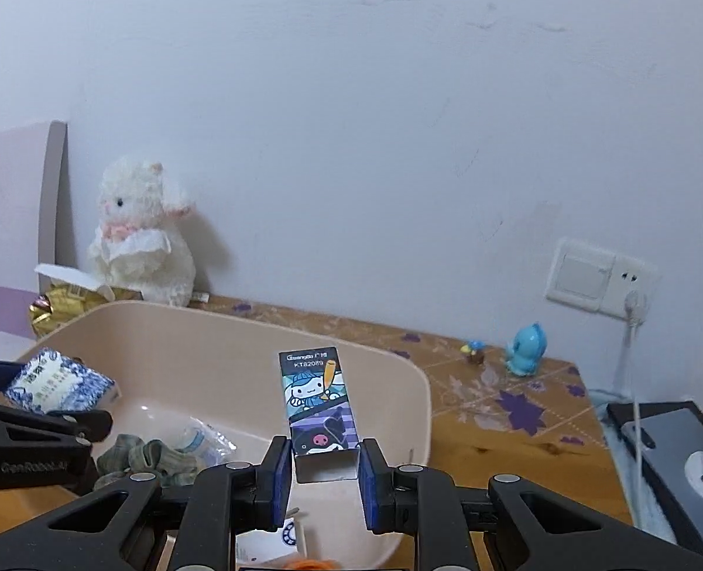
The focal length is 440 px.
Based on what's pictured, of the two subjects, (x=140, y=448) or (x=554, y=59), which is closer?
(x=140, y=448)

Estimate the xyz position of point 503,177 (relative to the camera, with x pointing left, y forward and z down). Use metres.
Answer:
(-0.196, 0.534, -0.144)

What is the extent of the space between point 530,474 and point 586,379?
1.000 ft

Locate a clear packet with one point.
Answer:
(206, 441)

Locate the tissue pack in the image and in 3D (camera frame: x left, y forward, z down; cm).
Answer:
(60, 386), at (16.1, 19.9, 5.1)

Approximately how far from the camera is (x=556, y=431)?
0.438 meters

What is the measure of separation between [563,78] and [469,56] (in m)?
0.124

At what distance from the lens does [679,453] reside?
45.1 cm

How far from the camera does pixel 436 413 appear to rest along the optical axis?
45.0 centimetres

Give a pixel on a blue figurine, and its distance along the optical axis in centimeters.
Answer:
(525,351), 52.7 centimeters

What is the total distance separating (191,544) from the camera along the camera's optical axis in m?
0.059

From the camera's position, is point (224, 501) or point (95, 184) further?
point (95, 184)

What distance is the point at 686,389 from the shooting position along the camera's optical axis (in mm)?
574

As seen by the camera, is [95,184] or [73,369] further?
[95,184]

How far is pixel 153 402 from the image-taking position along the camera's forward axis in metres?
0.388

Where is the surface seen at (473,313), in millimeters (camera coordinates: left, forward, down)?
(-173, 605, 37)

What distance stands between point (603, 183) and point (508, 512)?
0.564m

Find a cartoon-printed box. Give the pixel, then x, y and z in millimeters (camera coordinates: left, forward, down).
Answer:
[321, 412], at (10, 141, 42)

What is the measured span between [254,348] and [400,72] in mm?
388

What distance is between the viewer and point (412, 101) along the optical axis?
0.520 meters

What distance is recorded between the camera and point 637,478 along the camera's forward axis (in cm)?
43.6

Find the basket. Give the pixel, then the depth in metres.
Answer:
[411, 377], 0.310 metres
